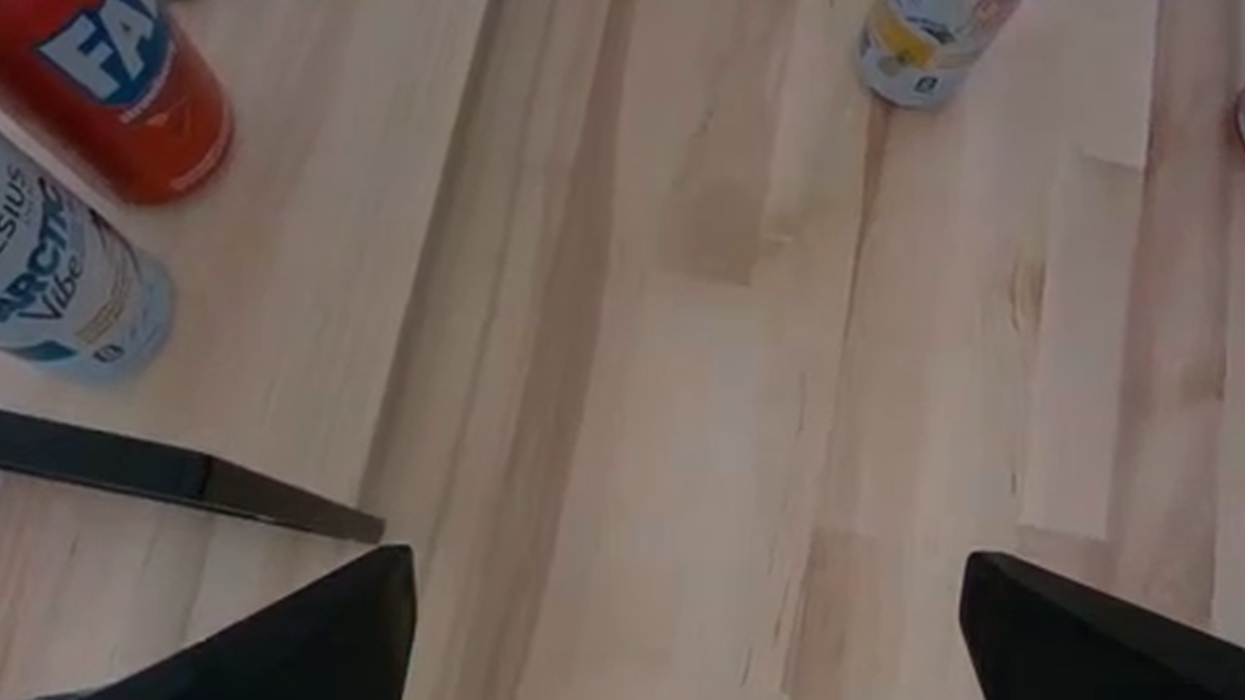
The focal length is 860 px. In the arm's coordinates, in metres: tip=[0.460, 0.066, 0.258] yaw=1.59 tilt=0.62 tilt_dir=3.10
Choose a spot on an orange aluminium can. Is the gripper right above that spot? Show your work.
Orange aluminium can: at (62, 35)
Going straight down, the gripper lands at: (636, 661)
Gap right in the picture: about -0.175 m
Gap up in the picture: about 0.172 m
Picture right, in the arm's axes = (cos(yaw), sin(yaw)) = (cos(1.59), sin(1.59)) = (-0.019, 1.000)
Picture up, in the arm's axes = (-sin(yaw), cos(yaw)) = (-1.000, -0.019)
Move = gap right * picture right + gap up * picture up = -0.175 * (-0.019, 1.000) + 0.172 * (-1.000, -0.019) = (-0.169, -0.178) m
Target = tip + move = (0.460, 0.066) + (-0.169, -0.178) = (0.291, -0.112) m
Length of the move = sqrt((-0.169)^2 + (-0.178)^2) = 0.245 m
Lined up (within 0.02 m)? 0.245 >= 0.02, so no
